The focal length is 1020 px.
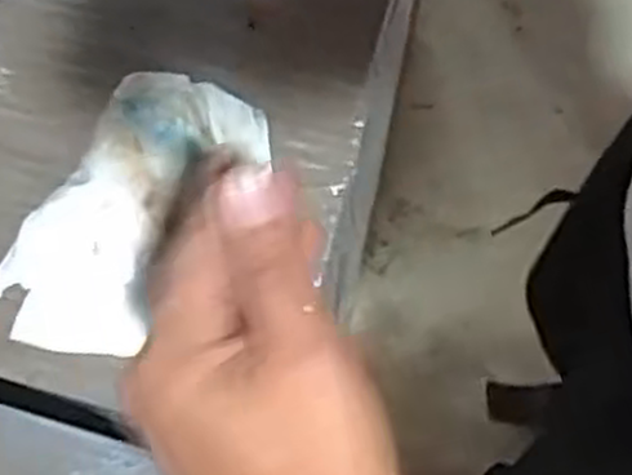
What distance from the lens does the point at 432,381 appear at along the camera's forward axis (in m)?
1.34

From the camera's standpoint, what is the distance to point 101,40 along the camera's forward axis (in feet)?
2.07

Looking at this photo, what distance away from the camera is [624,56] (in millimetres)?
1526

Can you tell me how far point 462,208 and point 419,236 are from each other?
7.7 centimetres

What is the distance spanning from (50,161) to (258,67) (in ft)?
0.46

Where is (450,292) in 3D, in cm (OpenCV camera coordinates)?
(18.0, 7.2, 139.0)

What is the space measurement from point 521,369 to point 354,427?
3.538 feet

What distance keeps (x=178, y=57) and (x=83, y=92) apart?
2.49 inches

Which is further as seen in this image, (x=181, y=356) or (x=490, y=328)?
(x=490, y=328)

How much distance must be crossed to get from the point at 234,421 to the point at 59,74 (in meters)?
0.38

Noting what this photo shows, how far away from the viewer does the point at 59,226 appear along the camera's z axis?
0.56 metres

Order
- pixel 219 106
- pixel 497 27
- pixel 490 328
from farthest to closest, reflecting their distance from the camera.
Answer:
pixel 497 27, pixel 490 328, pixel 219 106

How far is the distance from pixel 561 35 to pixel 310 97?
1016mm

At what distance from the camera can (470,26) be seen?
5.057 ft

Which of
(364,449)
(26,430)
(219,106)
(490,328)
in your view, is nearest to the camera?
(364,449)

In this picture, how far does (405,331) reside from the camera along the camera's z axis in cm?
136.6

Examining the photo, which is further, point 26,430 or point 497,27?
point 497,27

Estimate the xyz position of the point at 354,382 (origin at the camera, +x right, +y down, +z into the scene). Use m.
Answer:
(0.011, 0.043, 0.311)

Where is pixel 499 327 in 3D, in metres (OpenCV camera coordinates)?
(0.240, 0.116, 1.363)

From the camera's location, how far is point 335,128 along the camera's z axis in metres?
0.62

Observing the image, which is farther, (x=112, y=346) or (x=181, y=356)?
(x=112, y=346)

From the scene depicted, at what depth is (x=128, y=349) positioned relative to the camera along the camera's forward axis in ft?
1.85

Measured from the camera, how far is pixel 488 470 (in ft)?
4.14
